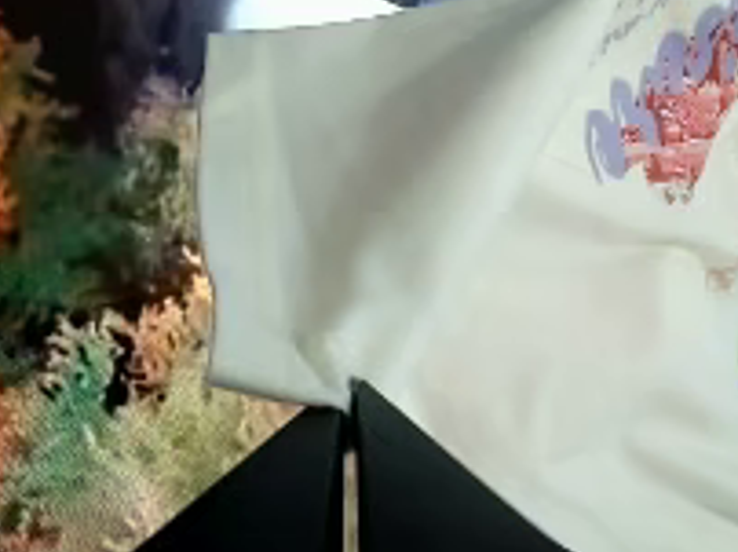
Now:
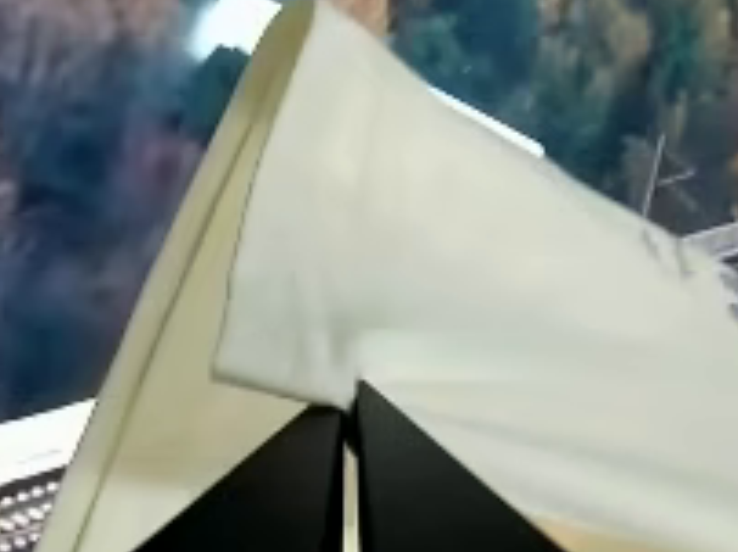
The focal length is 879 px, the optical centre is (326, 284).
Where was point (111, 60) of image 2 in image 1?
out of view
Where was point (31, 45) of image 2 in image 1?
out of view
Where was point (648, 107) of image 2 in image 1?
out of view
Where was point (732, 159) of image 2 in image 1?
out of view
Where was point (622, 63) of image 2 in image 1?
out of view
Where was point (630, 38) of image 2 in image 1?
out of view
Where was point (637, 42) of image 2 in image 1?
out of view
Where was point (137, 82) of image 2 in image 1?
out of view
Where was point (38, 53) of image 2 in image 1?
out of view
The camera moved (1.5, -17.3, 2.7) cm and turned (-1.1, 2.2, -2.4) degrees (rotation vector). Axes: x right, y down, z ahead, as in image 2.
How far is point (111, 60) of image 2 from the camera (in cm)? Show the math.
Same point in image 1: out of view, so can't triangulate
Estimated depth: about 22.5 cm
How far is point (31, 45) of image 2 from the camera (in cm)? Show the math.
Same point in image 1: out of view, so can't triangulate
Estimated depth: about 21.7 cm
